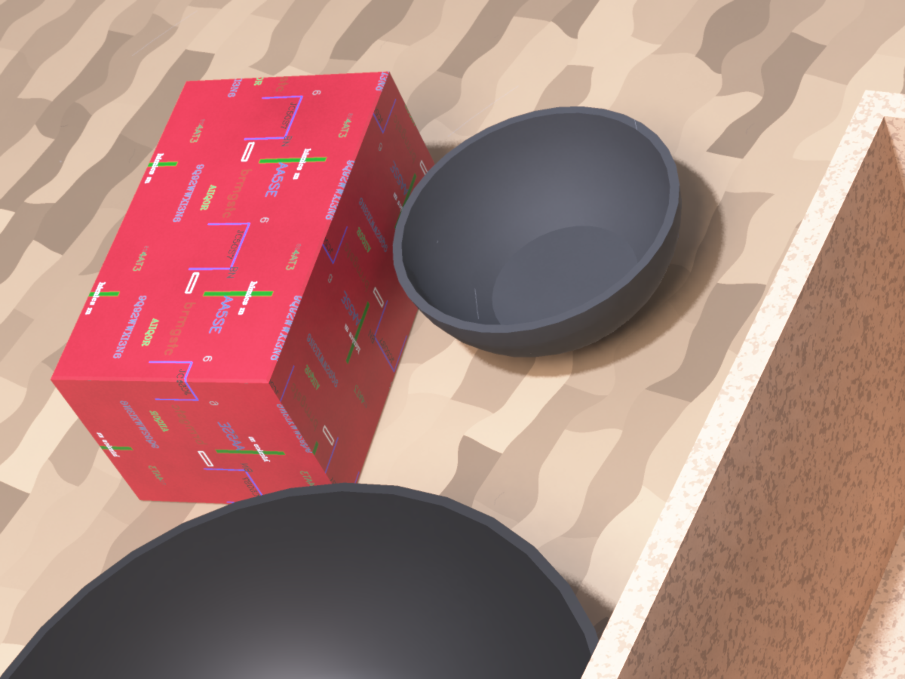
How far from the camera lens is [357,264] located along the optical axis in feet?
2.370

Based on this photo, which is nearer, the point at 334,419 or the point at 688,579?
the point at 688,579

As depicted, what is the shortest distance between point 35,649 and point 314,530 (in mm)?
85

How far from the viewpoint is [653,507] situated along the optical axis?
0.679 m

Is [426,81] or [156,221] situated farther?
[426,81]

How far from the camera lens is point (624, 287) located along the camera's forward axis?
0.688 meters

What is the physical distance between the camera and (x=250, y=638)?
664 millimetres

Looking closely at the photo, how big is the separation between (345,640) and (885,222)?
0.197 meters

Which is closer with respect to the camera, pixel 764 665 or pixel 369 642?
pixel 764 665

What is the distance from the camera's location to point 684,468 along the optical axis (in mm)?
531

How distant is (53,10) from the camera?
943 mm

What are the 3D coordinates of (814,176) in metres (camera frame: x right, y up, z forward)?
(0.118, 0.053, 0.743)

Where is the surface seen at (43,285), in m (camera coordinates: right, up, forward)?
(-0.150, 0.020, 0.835)

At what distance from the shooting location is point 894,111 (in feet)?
1.907

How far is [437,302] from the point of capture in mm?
733

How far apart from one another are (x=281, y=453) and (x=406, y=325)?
76 millimetres

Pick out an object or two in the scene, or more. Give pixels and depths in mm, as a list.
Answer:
- box (252, 291): 697 mm

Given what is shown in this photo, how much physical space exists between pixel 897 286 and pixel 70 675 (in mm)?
257
